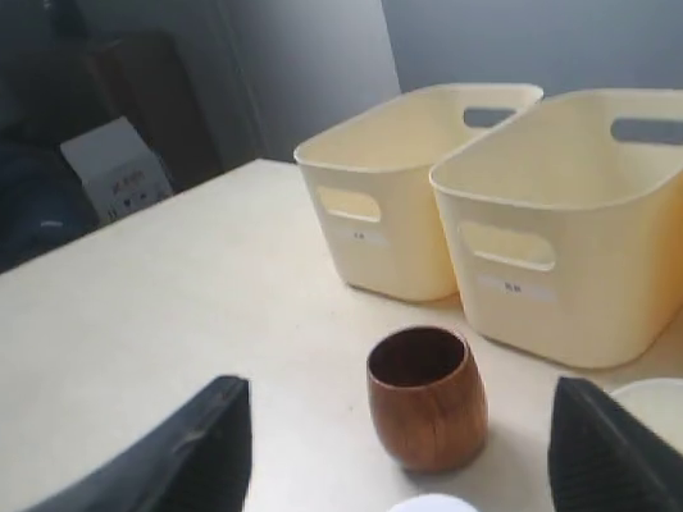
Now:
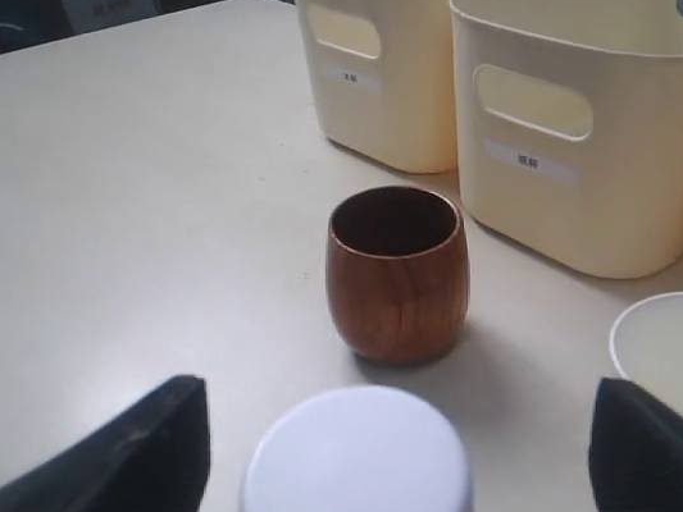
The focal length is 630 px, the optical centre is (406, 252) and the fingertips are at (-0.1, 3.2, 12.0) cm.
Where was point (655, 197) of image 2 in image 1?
[618, 303]
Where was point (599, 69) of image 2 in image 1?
[551, 221]
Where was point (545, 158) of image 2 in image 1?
[525, 284]
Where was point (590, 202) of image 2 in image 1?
[568, 313]
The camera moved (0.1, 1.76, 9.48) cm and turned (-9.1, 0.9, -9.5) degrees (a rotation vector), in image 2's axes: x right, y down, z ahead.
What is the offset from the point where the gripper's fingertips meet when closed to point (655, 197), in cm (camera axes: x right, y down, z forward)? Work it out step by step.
Same point in image 1: (618, 303)
Lens distortion: small
Corrected for the turn = (618, 303) rotated by (9.1, -0.9, 9.5) degrees = (603, 236)
Disparity in x = 603 − 655 = -52 px
Pixels from centre = 603 − 406 = 197 px
Depth = (focal length × move right − pixels from centre × move ahead) / disparity = (630 × 0.1 − 197 × 9.48) / (-52) = (63 − 1867.56) / (-52) = -1804.56 / (-52) = 34.7 cm
Right of the camera = (x − centre x) × depth / focal length = (655 − 406) × 34.7 / 630 = 13.7 cm
Down from the camera = (y − centre y) × depth / focal length = (197 − 252) × 34.7 / 630 = -3.0 cm
Offset = (right, down, depth) − fingertips = (13.7, -3.0, 34.7) − (-0.1, 3.2, 12.0) = (13.8, -6.2, 22.7) cm
Would closing now pinch that exact spot? no
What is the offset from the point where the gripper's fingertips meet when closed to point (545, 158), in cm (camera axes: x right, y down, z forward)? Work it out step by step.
Same point in image 1: (525, 284)
Lens distortion: small
Corrected for the turn = (525, 284) rotated by (9.1, -0.9, 9.5) degrees = (516, 203)
Disparity in y = 203 − 158 = 45 px
Pixels from centre = 203 − 252 = -49 px
Depth = (focal length × move down − pixels from centre × move ahead) / disparity = (630 × 1.76 − (-49) × 9.48) / 45 = (1108.8 − (-464.52)) / 45 = 1573.32 / 45 = 35.0 cm
Right of the camera = (x − centre x) × depth / focal length = (545 − 406) × 35.0 / 630 = 7.7 cm
Down from the camera = (y − centre y) × depth / focal length = (158 − 252) × 35.0 / 630 = -5.2 cm
Offset = (right, down, depth) − fingertips = (7.7, -5.2, 35.0) − (-0.1, 3.2, 12.0) = (7.8, -8.4, 23.0) cm
Would closing now pinch that exact spot? no
